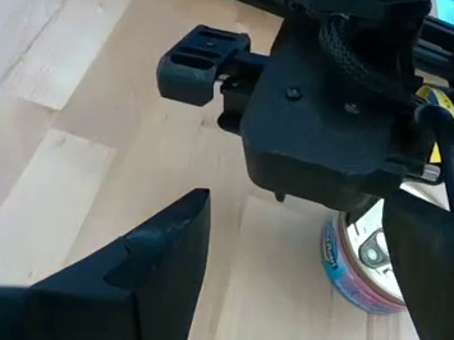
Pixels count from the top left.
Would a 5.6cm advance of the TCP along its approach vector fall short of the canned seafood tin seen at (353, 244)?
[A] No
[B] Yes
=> [B] Yes
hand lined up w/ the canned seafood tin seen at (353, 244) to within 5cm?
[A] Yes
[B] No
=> [B] No
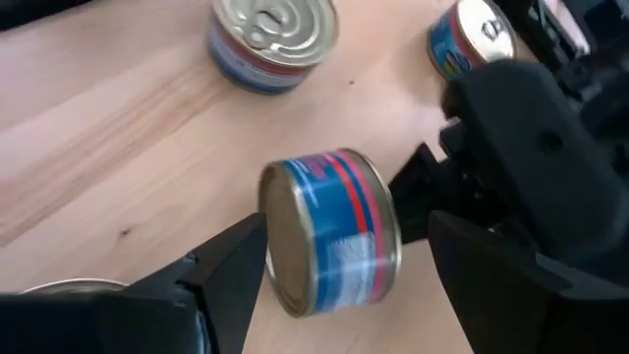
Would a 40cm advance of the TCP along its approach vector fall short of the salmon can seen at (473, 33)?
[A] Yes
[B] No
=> [B] No
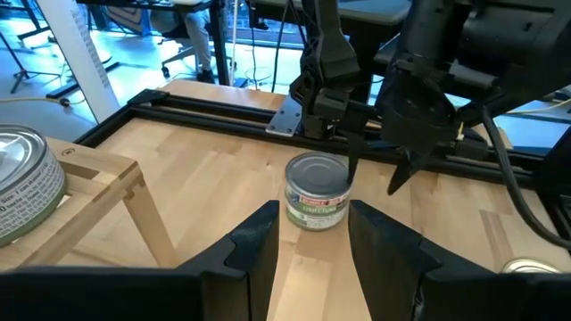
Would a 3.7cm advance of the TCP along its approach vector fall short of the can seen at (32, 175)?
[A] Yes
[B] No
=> [A] Yes
